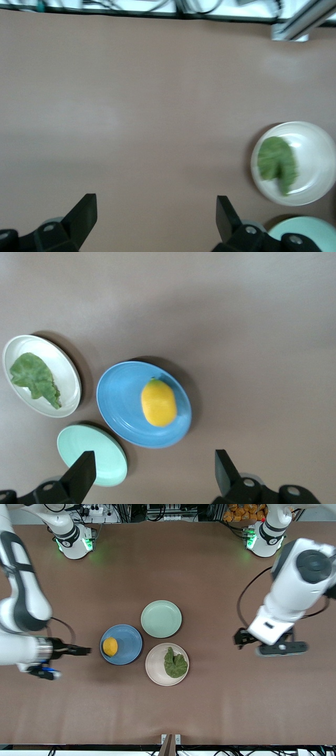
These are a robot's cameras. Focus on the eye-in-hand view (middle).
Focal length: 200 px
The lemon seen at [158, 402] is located 17.3 centimeters from the end effector's fingertips.
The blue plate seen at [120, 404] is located 28.5 centimeters from the end effector's fingertips.
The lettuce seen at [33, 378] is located 42.1 centimeters from the end effector's fingertips.
